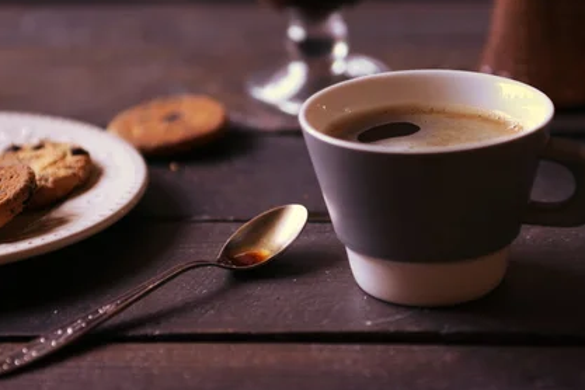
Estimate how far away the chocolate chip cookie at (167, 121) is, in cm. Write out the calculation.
Edges: (108, 131), (224, 105)
Real size ≈ 5.5 cm
Size in the image = √((224 - 108)² + (131 - 105)²) = 119 px
Focal length ≈ 1730 px
Distance = focal length × real size / size in the image = 1730 × 5.5 / 119 = 80.0 cm
